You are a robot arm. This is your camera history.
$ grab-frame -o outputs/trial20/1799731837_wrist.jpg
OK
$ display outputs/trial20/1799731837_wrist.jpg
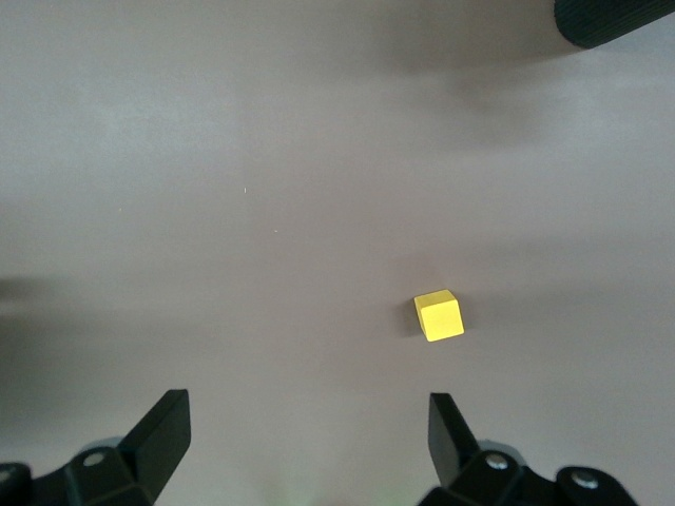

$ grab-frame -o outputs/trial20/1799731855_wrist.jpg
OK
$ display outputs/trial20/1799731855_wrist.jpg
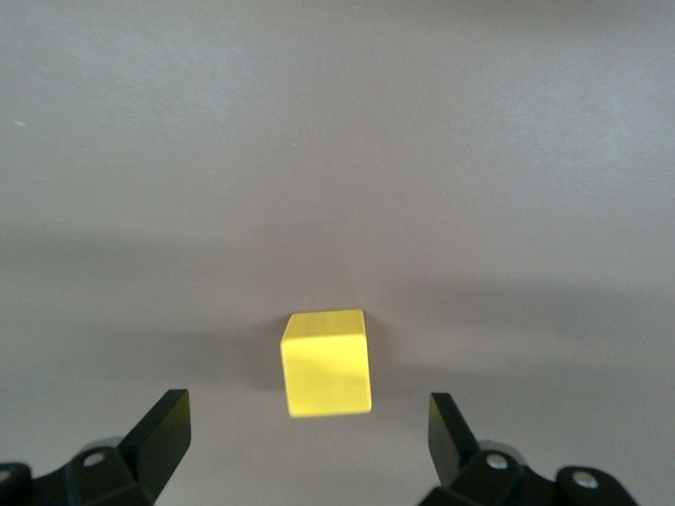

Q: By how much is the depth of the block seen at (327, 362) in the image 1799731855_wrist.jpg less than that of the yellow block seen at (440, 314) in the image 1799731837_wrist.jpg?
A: 293 mm
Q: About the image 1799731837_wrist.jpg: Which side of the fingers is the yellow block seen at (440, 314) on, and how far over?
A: right: 145 mm
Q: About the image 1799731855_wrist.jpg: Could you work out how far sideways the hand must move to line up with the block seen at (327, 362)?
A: right: 4 mm
